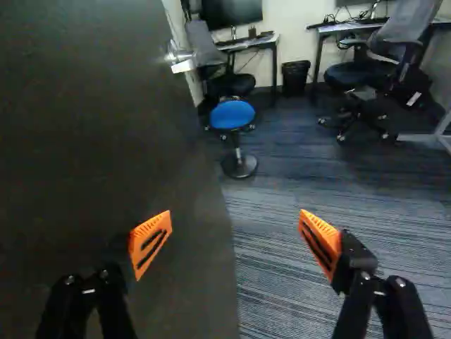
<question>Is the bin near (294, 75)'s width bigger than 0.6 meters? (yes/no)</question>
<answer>No</answer>
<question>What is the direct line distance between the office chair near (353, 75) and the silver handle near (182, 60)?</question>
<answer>1.58 meters</answer>
